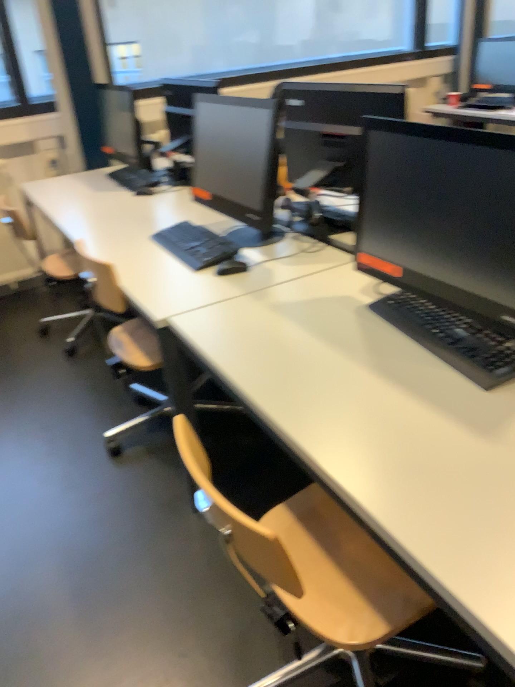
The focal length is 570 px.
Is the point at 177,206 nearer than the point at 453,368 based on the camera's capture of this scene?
No

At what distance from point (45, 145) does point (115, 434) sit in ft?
7.12

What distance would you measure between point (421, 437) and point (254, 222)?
116cm

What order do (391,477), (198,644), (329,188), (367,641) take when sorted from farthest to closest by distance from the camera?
(329,188), (198,644), (367,641), (391,477)

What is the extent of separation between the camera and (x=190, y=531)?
1834 millimetres

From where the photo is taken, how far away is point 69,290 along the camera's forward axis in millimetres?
3791

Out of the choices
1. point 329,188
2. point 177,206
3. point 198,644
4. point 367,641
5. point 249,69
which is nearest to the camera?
point 367,641

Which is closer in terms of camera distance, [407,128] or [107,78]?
[407,128]

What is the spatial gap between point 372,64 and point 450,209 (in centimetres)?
379

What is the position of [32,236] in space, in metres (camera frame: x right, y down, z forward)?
(-1.44, -0.64, 3.68)

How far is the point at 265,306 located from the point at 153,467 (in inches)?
35.5

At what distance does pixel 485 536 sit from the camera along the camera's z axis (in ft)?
2.78

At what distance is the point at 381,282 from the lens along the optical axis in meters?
1.65

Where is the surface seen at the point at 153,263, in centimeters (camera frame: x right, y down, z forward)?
(-35, -25, 194)

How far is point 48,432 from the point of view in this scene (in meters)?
2.38

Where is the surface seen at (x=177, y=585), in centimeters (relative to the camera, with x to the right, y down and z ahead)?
(-23, 72, 167)

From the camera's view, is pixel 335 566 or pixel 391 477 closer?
pixel 391 477

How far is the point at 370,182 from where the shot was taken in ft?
4.75

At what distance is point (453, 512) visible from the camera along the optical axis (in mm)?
889

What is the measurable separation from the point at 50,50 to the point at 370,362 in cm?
286

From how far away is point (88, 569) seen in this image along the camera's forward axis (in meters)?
1.75

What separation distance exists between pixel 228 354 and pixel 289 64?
3.65 m

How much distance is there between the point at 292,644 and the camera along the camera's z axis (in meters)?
1.48
